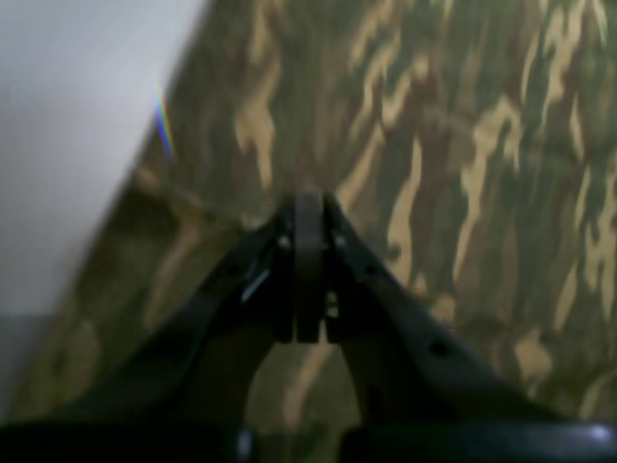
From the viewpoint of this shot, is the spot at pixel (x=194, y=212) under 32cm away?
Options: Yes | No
Yes
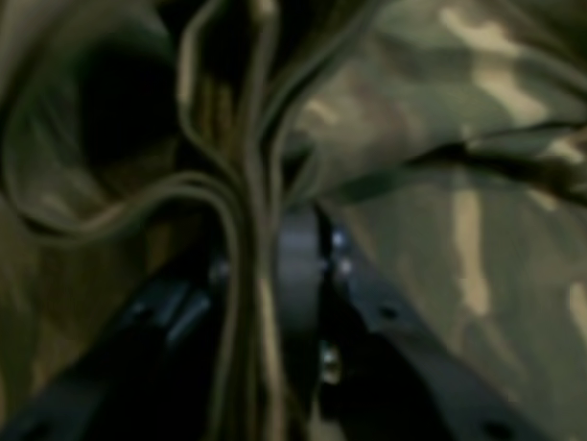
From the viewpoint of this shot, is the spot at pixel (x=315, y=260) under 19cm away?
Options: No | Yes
Yes
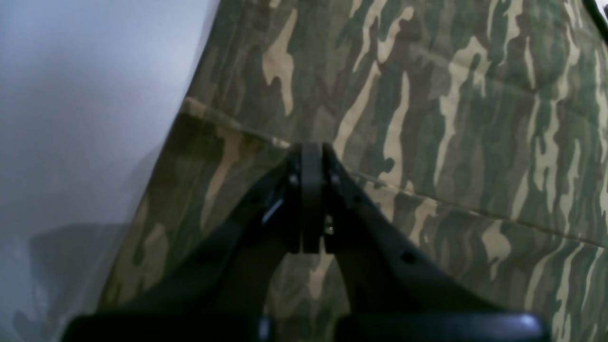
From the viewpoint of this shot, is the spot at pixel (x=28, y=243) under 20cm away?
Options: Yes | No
Yes
